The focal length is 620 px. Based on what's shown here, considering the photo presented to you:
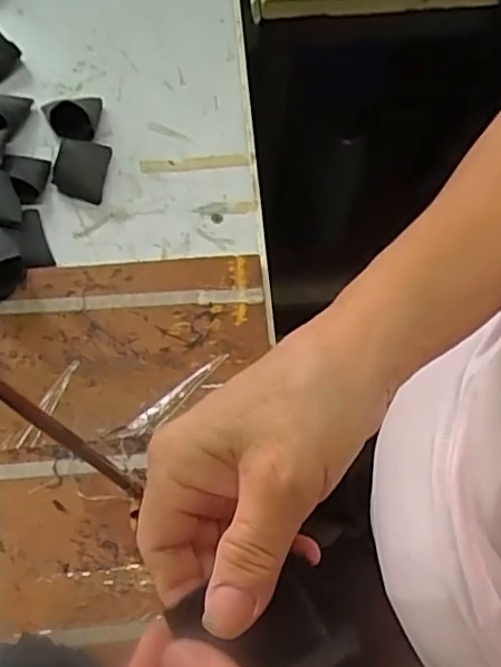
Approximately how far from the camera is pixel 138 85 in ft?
1.604

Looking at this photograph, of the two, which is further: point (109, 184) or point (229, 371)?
point (109, 184)

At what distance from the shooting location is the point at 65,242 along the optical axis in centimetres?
43.9

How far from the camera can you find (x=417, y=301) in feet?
0.749

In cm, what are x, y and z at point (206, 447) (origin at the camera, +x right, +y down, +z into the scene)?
(-1.5, 3.8, 20.2)

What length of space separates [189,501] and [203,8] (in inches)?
16.60

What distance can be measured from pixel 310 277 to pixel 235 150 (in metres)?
0.568

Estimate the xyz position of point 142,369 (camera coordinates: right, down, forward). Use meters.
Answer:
(-0.069, 0.025, 0.395)

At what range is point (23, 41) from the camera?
1.658ft

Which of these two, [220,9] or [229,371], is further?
[220,9]

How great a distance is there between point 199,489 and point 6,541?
0.202 meters

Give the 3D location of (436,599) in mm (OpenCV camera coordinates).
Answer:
(100, 143, 316)

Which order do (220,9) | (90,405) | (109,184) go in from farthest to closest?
(220,9) → (109,184) → (90,405)

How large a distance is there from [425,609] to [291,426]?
195mm

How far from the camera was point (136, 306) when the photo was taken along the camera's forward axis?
41.0 centimetres

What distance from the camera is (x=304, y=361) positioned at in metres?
0.205

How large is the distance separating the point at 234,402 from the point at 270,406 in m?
0.013

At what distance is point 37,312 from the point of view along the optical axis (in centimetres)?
40.5

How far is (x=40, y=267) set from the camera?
16.62 inches

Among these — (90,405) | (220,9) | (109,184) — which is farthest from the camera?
(220,9)

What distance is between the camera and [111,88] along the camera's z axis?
1.595ft

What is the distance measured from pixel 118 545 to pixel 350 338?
21.5 centimetres
